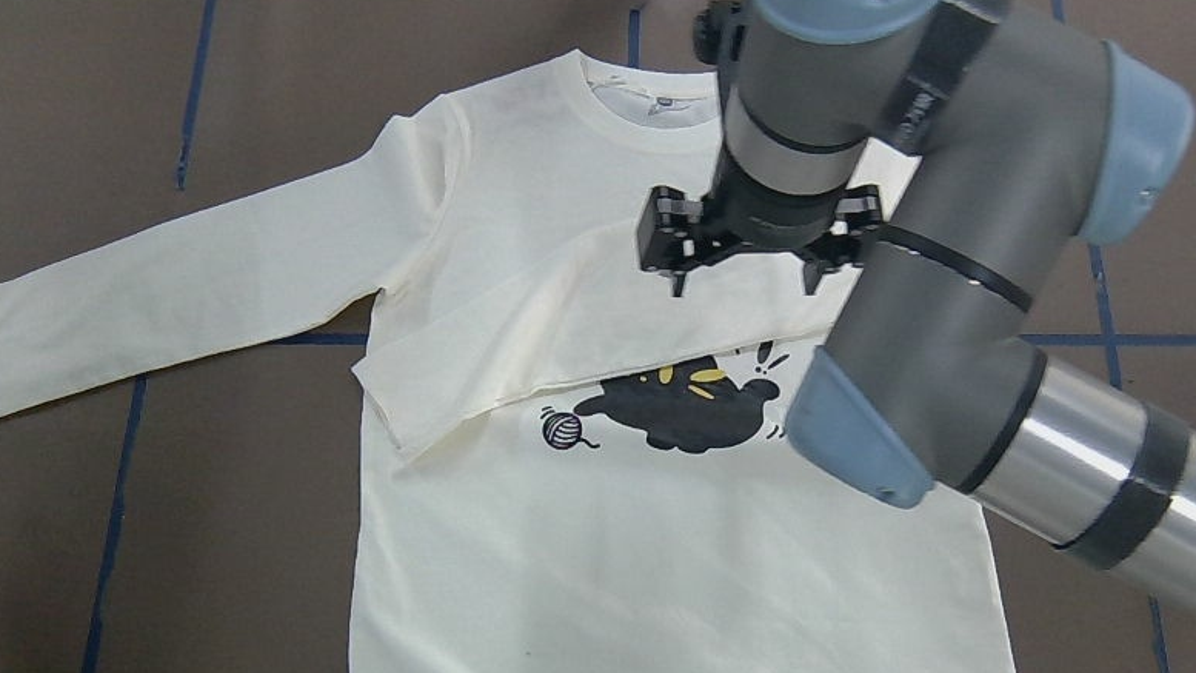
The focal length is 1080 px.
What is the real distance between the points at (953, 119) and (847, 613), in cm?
43.7
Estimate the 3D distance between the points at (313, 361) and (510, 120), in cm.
28.5
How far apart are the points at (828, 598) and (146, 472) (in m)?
0.545
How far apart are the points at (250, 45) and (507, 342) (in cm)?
39.9
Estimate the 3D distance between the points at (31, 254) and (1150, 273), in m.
0.965
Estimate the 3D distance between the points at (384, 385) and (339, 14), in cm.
39.9
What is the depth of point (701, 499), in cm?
85.2
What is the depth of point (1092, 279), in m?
0.927
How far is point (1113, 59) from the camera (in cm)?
45.4
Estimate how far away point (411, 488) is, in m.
0.847
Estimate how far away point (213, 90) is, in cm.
98.1
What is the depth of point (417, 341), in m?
0.892
